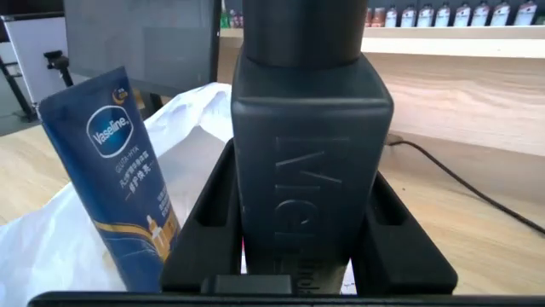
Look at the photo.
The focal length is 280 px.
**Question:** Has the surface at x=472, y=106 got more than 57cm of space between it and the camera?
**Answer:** no

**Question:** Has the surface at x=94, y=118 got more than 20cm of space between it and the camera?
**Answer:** no

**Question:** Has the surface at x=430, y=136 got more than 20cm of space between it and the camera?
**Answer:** yes

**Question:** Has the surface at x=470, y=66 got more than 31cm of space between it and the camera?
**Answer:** yes

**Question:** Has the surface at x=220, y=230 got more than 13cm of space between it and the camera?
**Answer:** no

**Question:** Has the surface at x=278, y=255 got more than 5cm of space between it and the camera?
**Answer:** yes

